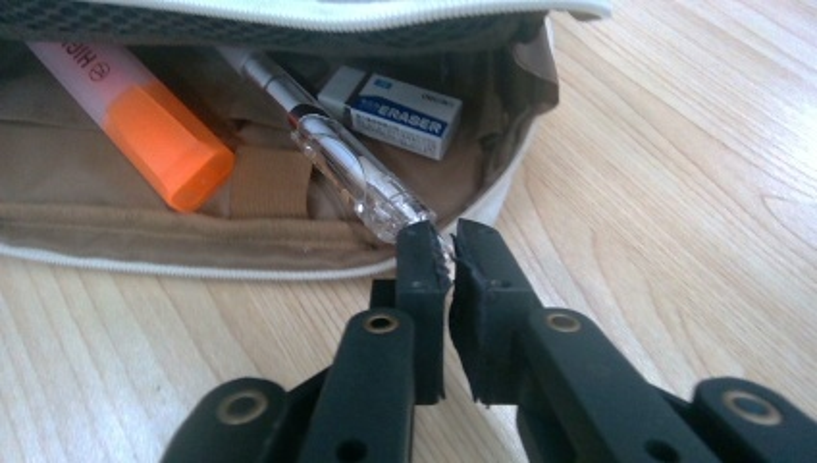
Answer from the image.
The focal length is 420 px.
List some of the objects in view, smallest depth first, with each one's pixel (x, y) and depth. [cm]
- orange highlighter: [178, 155]; 11.9 cm
- white eraser: [419, 120]; 12.7 cm
- pencil case: [68, 197]; 13.8 cm

